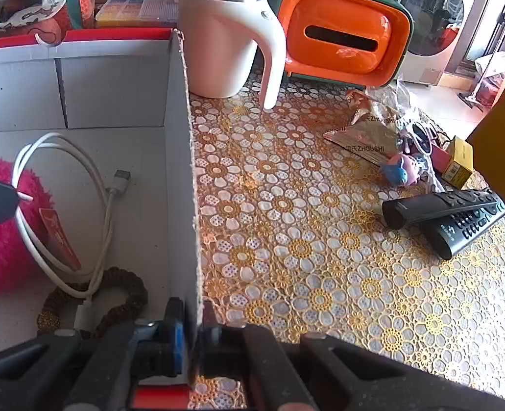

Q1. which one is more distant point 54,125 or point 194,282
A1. Point 54,125.

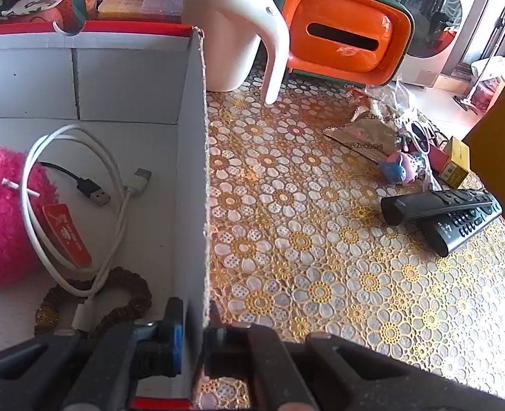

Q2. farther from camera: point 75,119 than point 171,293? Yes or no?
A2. Yes.

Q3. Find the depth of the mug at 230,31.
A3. 342 mm.

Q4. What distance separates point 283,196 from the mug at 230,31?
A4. 176 mm.

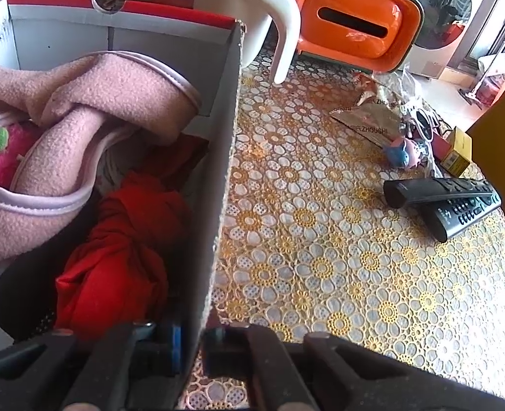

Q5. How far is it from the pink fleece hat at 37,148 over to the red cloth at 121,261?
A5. 81 mm.

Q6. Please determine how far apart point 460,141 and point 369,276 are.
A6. 259 mm.

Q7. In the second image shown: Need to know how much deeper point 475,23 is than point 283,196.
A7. 1392 mm.

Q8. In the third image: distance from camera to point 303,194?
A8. 322 mm.

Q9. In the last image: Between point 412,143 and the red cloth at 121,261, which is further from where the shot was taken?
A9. Point 412,143.

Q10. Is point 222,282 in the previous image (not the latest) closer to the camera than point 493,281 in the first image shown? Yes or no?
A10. Yes.

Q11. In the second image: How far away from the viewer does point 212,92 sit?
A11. 409 mm.

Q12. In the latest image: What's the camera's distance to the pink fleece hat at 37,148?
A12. 167 mm.

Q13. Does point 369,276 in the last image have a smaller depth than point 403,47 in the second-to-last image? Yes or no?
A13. Yes.

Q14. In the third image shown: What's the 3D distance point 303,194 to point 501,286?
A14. 257 mm.

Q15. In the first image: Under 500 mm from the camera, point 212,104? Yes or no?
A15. Yes.

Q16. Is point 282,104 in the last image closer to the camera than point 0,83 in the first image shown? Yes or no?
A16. No.

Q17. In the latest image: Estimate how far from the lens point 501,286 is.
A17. 334 mm.

